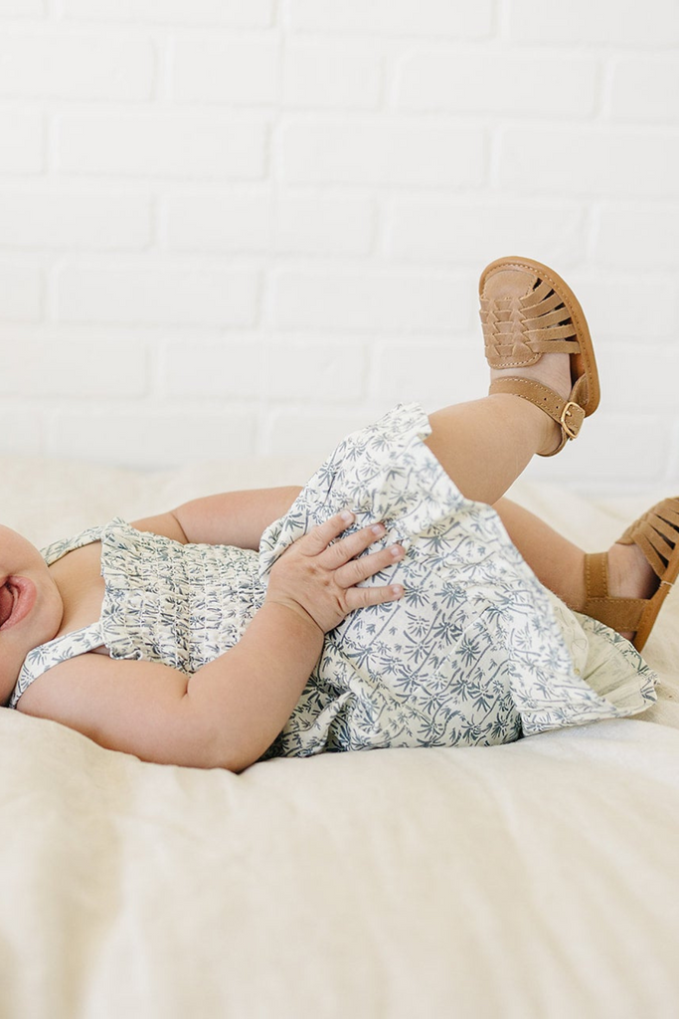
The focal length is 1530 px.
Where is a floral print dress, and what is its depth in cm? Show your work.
Location: (386, 649)
Edges: (45, 557), (645, 665)
Apparent size = sqrt((645 - 45)^2 + (665 - 557)^2) = 610 px
True size: about 37.5 cm
Depth = focal length * true size / apparent size = 1530 * 37.5 / 610 = 94.1 cm
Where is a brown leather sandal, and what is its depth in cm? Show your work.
Location: (536, 332)
Edges: (501, 259), (579, 430)
Apparent size = sqrt((579 - 501)^2 + (430 - 259)^2) = 188 px
True size: about 12.8 cm
Depth = focal length * true size / apparent size = 1530 * 12.8 / 188 = 104.2 cm
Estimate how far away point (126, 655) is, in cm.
93.1
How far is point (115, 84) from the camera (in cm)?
133.3
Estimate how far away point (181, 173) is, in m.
1.361
